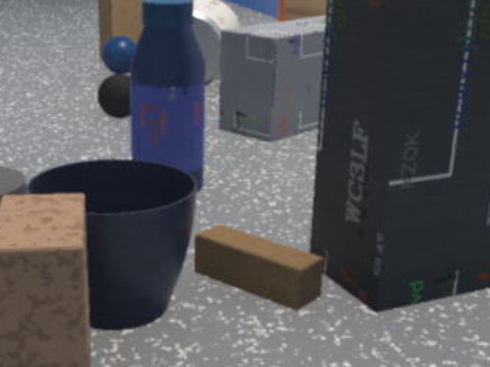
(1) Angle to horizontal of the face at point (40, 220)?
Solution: 0 deg
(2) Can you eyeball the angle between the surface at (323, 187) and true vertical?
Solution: 0 deg
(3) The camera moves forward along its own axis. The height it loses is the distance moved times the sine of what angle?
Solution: 19 deg
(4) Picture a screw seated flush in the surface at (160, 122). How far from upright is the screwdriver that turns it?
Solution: 90 deg
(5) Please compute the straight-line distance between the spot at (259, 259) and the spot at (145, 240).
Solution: 7 cm
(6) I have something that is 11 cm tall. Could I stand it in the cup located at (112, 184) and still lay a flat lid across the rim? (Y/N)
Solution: N
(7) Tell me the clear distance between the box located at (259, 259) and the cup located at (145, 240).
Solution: 2 cm
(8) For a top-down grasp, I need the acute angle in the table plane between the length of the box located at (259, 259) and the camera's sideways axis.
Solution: 37 deg
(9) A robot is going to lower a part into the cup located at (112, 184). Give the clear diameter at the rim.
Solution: 7 cm
